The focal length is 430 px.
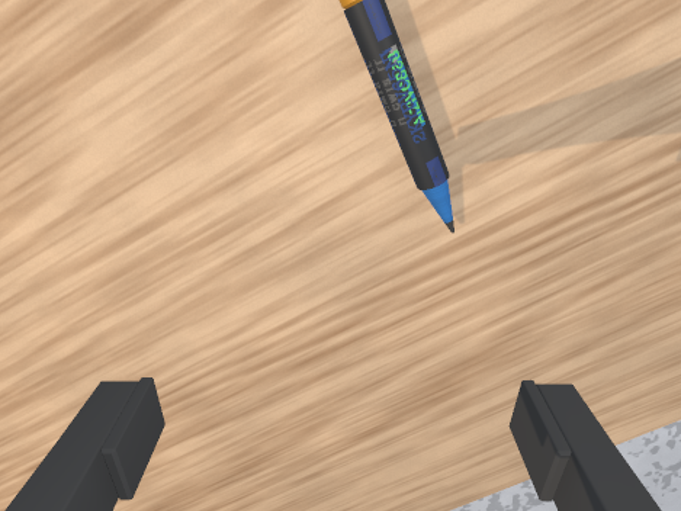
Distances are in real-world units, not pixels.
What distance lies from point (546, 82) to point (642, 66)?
1.48 inches

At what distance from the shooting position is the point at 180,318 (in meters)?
0.205

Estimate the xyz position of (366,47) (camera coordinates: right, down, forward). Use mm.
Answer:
(9, -71, 143)

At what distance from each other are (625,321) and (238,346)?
0.201 metres

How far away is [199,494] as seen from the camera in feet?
0.880

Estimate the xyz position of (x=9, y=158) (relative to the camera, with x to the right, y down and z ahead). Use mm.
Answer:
(-128, -37, 165)

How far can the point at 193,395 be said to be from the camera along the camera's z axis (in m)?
0.229

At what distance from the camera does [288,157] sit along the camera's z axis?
172 mm

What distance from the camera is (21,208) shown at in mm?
175

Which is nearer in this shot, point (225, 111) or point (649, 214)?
point (225, 111)

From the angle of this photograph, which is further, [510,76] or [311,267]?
[311,267]

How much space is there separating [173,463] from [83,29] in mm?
227

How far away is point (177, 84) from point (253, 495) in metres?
0.243

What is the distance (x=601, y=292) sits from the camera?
21.3 cm

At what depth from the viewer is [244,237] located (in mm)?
187

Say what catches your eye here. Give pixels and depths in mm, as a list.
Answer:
- marker (394,83): 147 mm

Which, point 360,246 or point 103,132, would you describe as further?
point 360,246

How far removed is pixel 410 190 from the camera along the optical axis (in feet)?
0.595
